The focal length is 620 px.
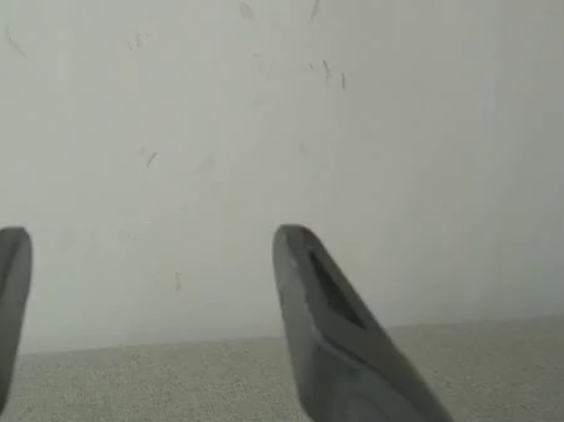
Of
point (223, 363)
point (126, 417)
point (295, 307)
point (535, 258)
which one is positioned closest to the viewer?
point (295, 307)

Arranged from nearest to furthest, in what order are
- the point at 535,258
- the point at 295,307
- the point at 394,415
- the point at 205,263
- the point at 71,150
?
the point at 394,415 < the point at 295,307 < the point at 71,150 < the point at 205,263 < the point at 535,258

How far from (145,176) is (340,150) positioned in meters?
0.189

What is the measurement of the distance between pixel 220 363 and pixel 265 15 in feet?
0.974

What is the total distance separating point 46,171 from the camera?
53.4 centimetres

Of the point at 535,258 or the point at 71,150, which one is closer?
the point at 71,150

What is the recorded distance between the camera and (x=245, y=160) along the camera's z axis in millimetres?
592

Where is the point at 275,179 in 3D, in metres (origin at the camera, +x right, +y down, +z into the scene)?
(-0.007, -0.030, 0.610)

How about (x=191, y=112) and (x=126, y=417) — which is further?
(x=191, y=112)

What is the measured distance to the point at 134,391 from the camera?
16.51 inches

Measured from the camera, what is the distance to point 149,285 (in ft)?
1.987

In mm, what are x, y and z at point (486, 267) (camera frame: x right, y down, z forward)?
(216, 59, 728)

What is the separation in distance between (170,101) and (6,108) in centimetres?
14.3

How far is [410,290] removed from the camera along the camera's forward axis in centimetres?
70.6

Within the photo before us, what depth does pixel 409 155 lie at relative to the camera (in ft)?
2.124

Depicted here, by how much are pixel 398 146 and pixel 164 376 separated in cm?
32.9

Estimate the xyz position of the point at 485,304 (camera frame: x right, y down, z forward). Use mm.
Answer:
(218, 101, 745)

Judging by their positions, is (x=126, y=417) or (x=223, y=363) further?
(x=223, y=363)

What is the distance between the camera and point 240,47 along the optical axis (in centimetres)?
55.1

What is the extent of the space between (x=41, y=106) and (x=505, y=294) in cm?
53.7

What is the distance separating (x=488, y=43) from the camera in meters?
0.630

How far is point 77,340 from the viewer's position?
60.1 cm

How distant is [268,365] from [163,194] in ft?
0.640
